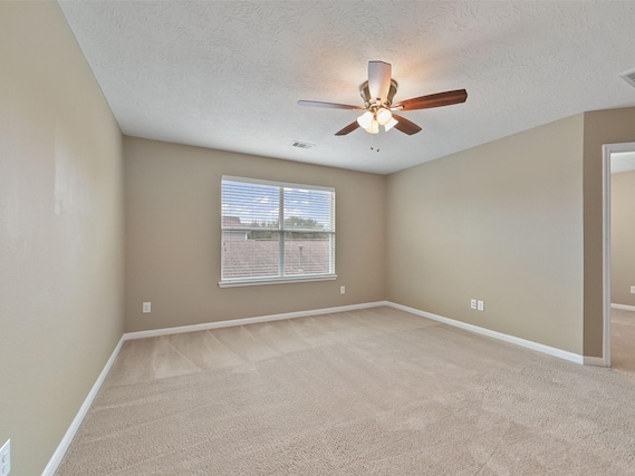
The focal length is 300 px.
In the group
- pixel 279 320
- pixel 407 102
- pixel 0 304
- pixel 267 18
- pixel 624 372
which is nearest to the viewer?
pixel 0 304

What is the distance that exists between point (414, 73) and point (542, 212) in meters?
2.23

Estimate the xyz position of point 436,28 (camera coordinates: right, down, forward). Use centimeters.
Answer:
(72, -126, 175)

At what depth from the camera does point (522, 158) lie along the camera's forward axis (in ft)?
11.0

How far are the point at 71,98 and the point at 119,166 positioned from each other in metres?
1.66

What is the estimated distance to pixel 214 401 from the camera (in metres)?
2.26

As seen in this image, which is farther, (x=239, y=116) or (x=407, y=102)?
(x=239, y=116)

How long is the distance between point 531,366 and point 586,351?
57cm

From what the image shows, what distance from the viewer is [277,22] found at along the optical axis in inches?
68.8

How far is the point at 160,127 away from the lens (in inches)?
133

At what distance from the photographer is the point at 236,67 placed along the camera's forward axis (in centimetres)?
220

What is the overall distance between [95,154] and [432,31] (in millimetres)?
2587

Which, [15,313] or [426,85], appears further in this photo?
[426,85]

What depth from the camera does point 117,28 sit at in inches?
72.0

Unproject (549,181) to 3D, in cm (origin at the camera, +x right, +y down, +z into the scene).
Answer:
(253, -62, 311)

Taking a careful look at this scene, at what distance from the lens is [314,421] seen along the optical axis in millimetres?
1992

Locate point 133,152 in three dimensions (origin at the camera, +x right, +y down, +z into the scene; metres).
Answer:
(-2.25, -1.05, 3.71)

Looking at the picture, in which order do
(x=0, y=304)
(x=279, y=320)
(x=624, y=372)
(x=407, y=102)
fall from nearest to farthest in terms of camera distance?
1. (x=0, y=304)
2. (x=407, y=102)
3. (x=624, y=372)
4. (x=279, y=320)

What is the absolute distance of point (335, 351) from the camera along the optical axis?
3.23 metres

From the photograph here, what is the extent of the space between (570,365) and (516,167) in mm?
2179

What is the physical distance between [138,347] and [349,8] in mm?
3774

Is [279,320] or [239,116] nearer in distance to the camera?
[239,116]

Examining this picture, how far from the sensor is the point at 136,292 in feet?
12.2
